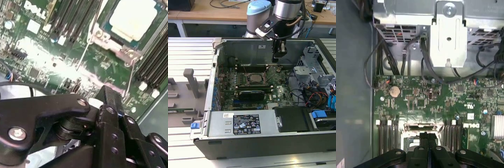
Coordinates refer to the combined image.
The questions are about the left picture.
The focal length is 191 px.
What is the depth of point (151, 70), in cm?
25.0
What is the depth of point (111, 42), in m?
0.230
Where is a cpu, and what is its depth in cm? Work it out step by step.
Location: (136, 15)
Opposite edges: (117, 6), (149, 25)
Size in the image = √((149 - 117)² + (25 - 6)²) = 37 px
Actual size ≈ 4.4 cm
Depth = focal length × actual size / size in the image = 191 × 4.4 / 37 = 22.7 cm
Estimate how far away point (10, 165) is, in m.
0.068
